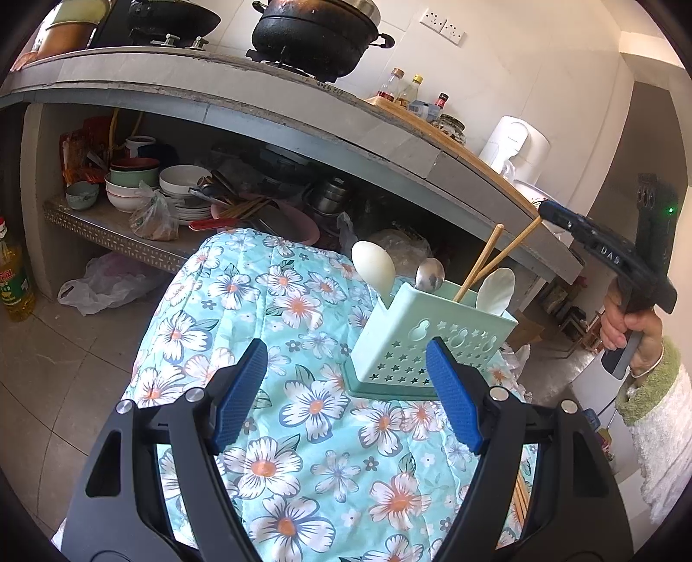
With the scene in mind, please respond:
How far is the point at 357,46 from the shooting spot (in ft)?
1.427

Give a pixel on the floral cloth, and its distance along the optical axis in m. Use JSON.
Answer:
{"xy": [303, 454], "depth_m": 0.197}

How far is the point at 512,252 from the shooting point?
552mm

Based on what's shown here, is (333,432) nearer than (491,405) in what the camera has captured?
No

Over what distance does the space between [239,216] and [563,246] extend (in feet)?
2.620

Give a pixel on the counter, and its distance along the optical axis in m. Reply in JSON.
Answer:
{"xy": [303, 113], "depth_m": 0.325}

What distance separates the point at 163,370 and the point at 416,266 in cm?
58.9

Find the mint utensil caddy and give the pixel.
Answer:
[426, 335]

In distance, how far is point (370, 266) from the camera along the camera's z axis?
0.279m

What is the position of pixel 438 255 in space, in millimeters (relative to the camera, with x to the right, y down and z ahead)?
(332, -72, 933)

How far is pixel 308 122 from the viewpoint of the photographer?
333mm

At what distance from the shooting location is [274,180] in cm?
76.1

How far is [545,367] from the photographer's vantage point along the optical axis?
1869 millimetres

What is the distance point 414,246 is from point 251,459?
60.5cm

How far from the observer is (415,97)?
0.737 meters

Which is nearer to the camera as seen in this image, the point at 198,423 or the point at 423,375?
the point at 198,423

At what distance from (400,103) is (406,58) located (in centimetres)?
21.7

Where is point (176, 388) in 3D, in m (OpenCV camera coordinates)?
(-0.157, 0.104, 0.190)

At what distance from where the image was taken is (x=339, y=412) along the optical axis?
9.87 inches

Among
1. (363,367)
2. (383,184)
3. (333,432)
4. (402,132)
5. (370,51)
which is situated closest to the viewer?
(333,432)
